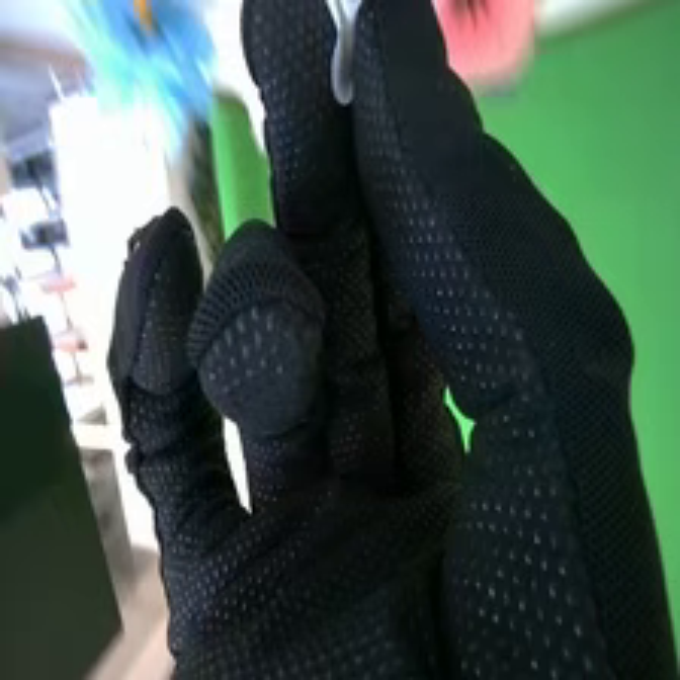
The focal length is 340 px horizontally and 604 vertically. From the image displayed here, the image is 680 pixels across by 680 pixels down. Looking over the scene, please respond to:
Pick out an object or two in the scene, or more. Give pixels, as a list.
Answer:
- blue flower [150, 59]
- pink flower [490, 34]
- thin white stem [344, 59]

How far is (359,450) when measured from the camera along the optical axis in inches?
3.81
